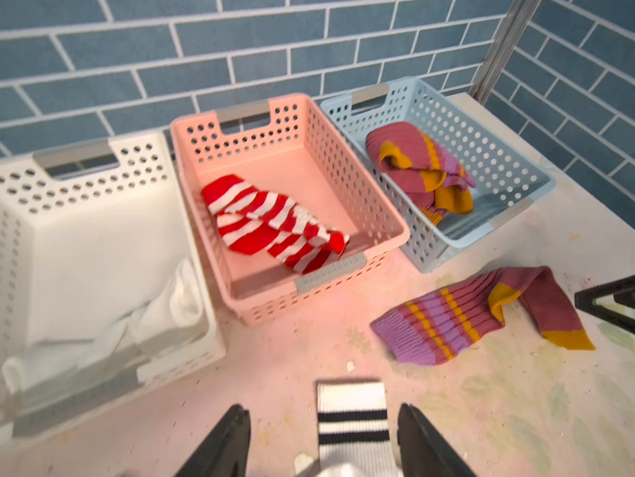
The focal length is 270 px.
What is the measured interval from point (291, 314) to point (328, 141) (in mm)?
245

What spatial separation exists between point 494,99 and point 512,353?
0.59 metres

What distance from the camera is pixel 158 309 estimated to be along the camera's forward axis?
0.28m

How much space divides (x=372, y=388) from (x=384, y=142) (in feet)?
0.90

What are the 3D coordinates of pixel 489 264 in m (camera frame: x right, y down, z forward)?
(0.253, 0.037, 0.384)

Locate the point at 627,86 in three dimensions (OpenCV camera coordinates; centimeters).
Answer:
(52.3, -24.0, 45.3)

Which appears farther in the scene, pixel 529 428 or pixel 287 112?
pixel 287 112

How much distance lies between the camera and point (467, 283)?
358 millimetres

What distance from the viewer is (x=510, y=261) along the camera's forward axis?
1.280 ft

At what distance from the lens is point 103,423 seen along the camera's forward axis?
254mm

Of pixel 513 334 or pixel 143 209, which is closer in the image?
pixel 513 334

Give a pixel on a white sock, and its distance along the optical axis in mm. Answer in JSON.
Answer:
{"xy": [351, 416], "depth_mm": 265}

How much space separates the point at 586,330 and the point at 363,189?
34.3 cm

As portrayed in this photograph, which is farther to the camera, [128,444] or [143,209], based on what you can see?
[143,209]

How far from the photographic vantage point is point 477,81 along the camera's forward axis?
66.4 centimetres

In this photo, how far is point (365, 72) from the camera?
1.712ft

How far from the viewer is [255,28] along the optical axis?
1.304 ft

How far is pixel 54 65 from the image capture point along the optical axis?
0.34m
